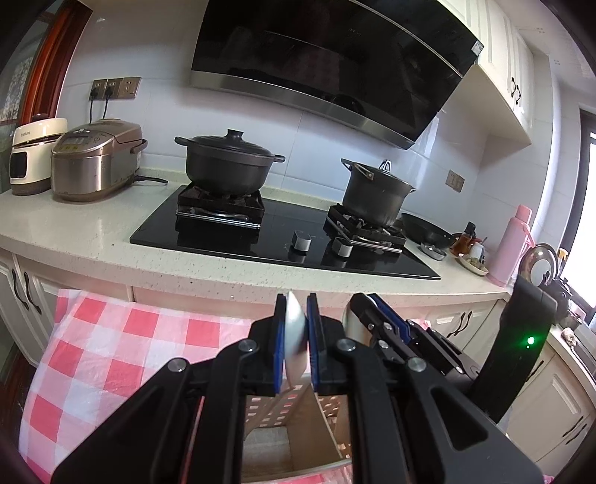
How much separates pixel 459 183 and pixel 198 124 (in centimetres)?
142.8

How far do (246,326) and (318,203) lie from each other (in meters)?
0.68

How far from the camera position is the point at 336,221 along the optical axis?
73.7 cm

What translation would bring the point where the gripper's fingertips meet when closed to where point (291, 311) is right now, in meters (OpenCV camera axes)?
(-0.003, -0.003, -0.024)

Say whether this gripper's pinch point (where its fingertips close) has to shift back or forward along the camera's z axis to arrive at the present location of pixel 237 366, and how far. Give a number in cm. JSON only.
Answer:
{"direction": "back", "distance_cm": 6.5}

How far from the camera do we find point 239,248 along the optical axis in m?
0.45

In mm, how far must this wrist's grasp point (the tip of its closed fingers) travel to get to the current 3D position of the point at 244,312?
293

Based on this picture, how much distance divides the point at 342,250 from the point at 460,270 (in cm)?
62.3

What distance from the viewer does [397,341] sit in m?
0.13

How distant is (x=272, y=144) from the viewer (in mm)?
827

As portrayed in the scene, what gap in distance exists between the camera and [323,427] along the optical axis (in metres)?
0.14

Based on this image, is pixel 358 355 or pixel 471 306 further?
pixel 471 306

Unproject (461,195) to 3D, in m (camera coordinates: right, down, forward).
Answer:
(1.040, -0.317, 1.167)

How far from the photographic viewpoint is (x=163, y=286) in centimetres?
31.9

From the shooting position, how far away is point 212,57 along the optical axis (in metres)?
0.51

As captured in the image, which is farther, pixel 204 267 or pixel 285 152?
pixel 285 152

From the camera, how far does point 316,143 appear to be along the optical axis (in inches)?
33.99

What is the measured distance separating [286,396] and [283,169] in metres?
0.84

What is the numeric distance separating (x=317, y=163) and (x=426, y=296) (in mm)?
661

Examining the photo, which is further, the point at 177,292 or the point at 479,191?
the point at 479,191

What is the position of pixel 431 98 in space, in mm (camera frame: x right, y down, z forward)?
(515, -564, 638)

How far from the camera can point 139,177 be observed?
655 millimetres

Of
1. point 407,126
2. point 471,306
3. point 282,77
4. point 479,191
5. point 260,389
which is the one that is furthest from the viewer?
point 479,191

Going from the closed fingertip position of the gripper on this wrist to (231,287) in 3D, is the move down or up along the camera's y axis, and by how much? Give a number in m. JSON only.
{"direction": "down", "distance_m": 0.032}

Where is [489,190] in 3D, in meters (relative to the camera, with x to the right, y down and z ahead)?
(1.222, -0.350, 1.051)

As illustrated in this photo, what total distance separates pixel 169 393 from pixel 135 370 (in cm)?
29.6

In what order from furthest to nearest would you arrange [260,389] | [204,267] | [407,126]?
[407,126] > [204,267] > [260,389]
